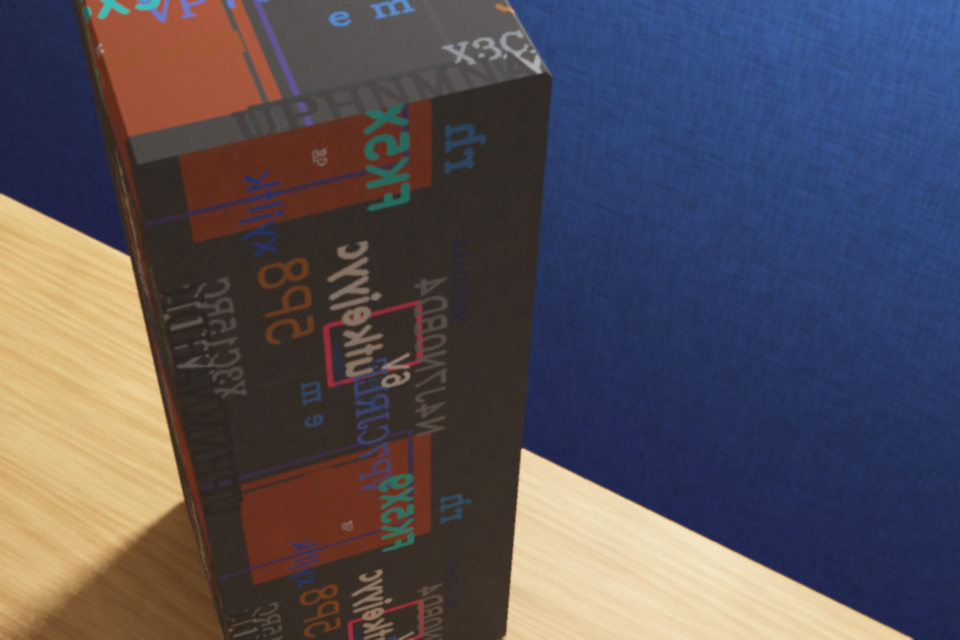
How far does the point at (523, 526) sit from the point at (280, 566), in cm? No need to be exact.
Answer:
11 centimeters
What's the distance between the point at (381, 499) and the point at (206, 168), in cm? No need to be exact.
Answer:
11 centimeters
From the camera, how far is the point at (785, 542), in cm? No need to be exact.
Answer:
100 centimeters
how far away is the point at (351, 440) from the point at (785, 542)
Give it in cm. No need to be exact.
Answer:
74 centimeters
